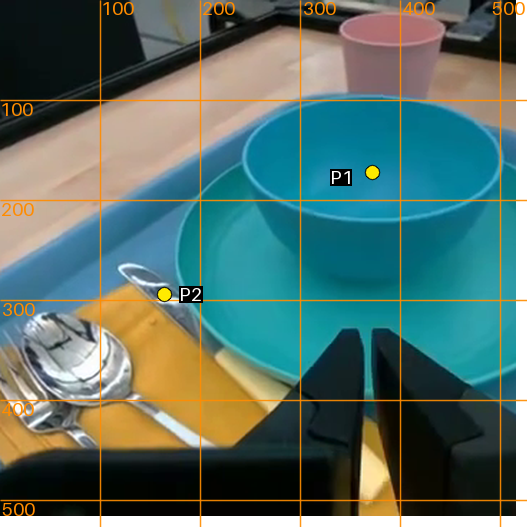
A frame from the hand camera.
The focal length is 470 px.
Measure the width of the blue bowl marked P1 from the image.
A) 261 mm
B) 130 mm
B) 130 mm

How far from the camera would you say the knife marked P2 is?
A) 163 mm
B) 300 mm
B) 300 mm

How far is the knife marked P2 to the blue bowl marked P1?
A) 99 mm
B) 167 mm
B) 167 mm

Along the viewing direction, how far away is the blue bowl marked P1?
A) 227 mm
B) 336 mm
B) 336 mm

